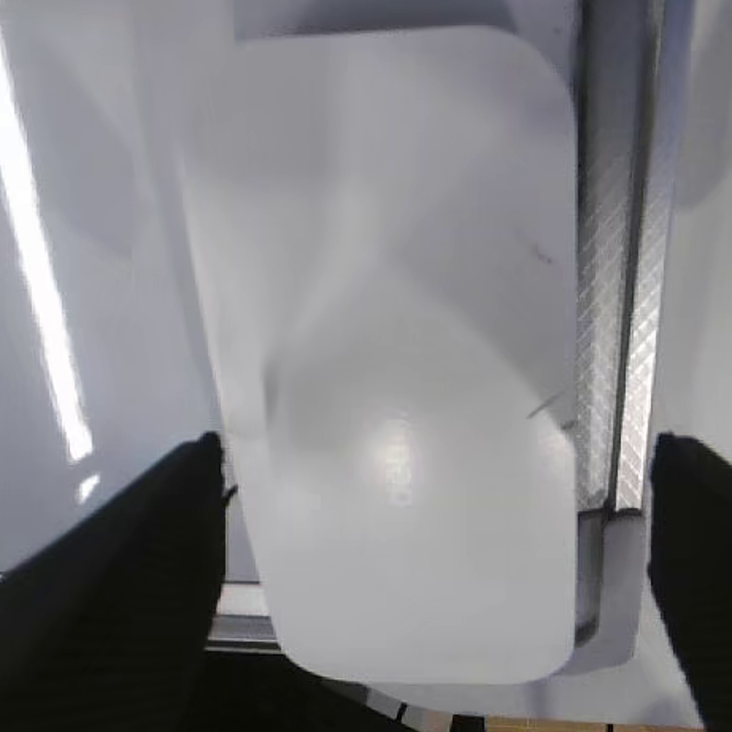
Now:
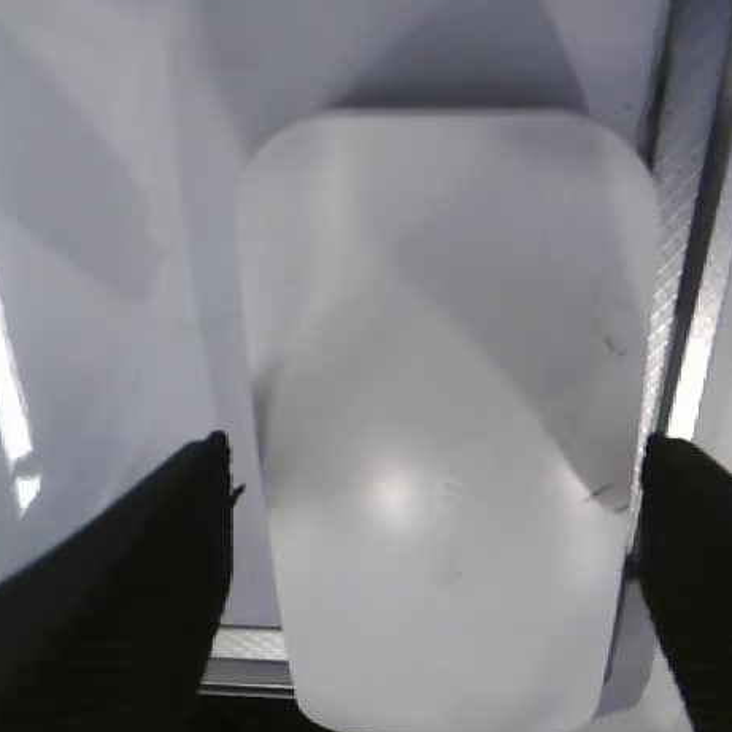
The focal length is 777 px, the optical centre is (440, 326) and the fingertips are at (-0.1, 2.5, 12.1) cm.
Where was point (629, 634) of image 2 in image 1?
[615, 585]
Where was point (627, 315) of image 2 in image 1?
[554, 227]
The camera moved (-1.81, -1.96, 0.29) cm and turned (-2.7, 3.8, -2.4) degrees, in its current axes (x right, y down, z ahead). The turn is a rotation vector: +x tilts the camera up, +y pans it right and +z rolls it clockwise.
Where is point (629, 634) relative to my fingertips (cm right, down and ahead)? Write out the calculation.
Same point in image 1: (615, 585)
Lens distortion: small
Without the rotation = (615, 585) rotated by (2.7, -3.8, 2.4) degrees = (550, 548)
Shift in y = 548 − 634 = -86 px
Pixels from centre = 548 − 326 = 222 px
Depth = (focal length × move down − pixels from centre × move ahead) / shift = (777 × (-1.96) − 222 × 0.29) / (-86) = (-1522.92 − 64.38) / (-86) = -1587.3 / (-86) = 18.5 cm
Right of the camera = (x − centre x) × depth / focal length = (629 − 440) × 18.5 / 777 = 4.5 cm
Down from the camera = (y − centre y) × depth / focal length = (634 − 326) × 18.5 / 777 = 7.3 cm
Offset = (right, down, depth) − fingertips = (4.5, 7.3, 18.5) − (-0.1, 2.5, 12.1) = (4.6, 4.8, 6.4) cm
Would closing now pinch that exact spot? no
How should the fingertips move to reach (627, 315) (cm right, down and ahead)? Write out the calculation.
Same point in image 1: (554, 227)
Lens distortion: small
Without the rotation = (554, 227) rotated by (2.7, -3.8, 2.4) degrees = (507, 194)
Shift in y = 194 − 315 = -121 px
Pixels from centre = 194 − 326 = -132 px
Depth = (focal length × move down − pixels from centre × move ahead) / shift = (777 × (-1.96) − (-132) × 0.29) / (-121) = (-1522.92 − (-38.28)) / (-121) = -1484.64 / (-121) = 12.3 cm
Right of the camera = (x − centre x) × depth / focal length = (627 − 440) × 12.3 / 777 = 3.0 cm
Down from the camera = (y − centre y) × depth / focal length = (315 − 326) × 12.3 / 777 = -0.2 cm
Offset = (right, down, depth) − fingertips = (3.0, -0.2, 12.3) − (-0.1, 2.5, 12.1) = (3.1, -2.7, 0.2) cm
Would closing now pinch that exact spot? no
